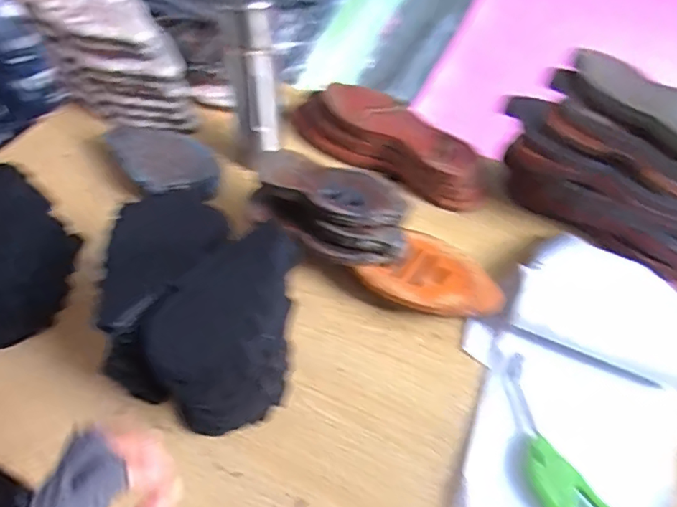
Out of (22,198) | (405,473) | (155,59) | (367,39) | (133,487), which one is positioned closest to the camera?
(133,487)

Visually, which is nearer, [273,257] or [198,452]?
[273,257]

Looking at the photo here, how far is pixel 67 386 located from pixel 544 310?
53.3cm

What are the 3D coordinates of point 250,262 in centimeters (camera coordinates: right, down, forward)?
(-7.8, 0.8, 46.0)

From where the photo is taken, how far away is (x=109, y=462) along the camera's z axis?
317 millimetres

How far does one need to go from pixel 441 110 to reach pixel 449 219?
1313mm

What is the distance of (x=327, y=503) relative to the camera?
1.656ft

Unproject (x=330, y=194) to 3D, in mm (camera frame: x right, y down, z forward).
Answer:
(-9, -67, 595)

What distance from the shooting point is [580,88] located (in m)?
0.625

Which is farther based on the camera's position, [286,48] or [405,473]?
[286,48]

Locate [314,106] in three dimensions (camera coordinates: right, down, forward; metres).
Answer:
(-0.037, -0.228, 0.809)

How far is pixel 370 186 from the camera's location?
0.608 meters

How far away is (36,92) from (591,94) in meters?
1.507

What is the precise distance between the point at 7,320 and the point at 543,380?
22.98 inches

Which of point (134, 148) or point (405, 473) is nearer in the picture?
point (405, 473)

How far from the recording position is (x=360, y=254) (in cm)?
60.5

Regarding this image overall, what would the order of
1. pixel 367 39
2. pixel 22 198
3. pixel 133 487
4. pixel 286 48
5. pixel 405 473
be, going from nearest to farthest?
pixel 133 487 < pixel 405 473 < pixel 22 198 < pixel 286 48 < pixel 367 39

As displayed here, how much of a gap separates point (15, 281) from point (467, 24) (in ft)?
7.515

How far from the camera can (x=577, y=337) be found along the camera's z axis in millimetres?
585

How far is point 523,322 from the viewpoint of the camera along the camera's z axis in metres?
0.588

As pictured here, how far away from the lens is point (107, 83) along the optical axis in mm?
743

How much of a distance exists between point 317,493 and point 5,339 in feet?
1.254

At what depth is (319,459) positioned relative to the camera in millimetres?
526
